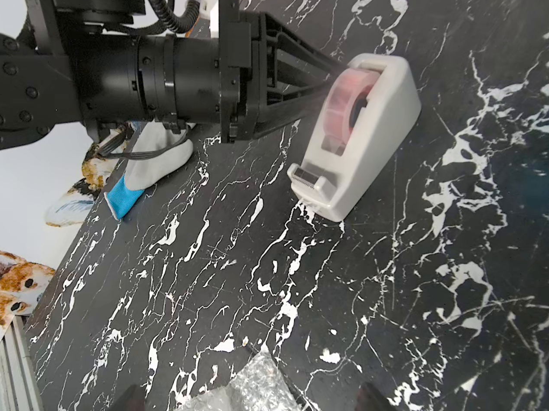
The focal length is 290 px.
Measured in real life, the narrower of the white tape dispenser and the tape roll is the tape roll.
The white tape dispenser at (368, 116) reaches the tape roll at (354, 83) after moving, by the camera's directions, 1 cm to the left, 2 cm up and 0 cm forward.
